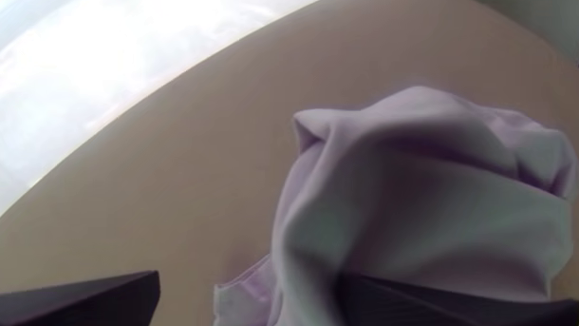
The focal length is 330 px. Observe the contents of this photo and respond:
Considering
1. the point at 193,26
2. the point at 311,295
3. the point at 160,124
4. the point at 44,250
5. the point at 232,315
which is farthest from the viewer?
the point at 193,26

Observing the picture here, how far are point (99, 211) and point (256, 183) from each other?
184mm

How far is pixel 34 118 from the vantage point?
47.9 centimetres

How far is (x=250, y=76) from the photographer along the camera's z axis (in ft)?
1.41

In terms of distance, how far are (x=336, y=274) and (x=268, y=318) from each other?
0.17 meters

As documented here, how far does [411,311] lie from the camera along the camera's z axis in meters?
0.07

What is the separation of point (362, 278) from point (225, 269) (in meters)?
0.21

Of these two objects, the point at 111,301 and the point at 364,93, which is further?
the point at 364,93

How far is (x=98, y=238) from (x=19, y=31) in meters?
0.40

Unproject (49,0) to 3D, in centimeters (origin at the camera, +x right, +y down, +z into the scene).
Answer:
(-38.2, -28.9, 38.8)

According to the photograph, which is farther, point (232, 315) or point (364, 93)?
point (364, 93)

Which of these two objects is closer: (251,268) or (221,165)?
(251,268)

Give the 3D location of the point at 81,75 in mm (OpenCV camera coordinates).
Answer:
(-384, -177, 512)

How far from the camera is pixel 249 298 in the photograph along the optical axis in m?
0.25

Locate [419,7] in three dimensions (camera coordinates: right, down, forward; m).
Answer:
(0.246, -0.291, 0.527)

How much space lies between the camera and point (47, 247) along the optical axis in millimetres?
297

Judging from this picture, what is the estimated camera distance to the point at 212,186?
328 millimetres

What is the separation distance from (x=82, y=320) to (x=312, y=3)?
1.957ft

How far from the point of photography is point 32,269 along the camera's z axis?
0.28 metres

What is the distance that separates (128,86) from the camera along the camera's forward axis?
59.9 cm

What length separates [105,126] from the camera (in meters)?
0.40

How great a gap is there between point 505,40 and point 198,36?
611mm

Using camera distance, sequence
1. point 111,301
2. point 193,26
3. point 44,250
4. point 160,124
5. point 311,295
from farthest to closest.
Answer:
1. point 193,26
2. point 160,124
3. point 44,250
4. point 311,295
5. point 111,301
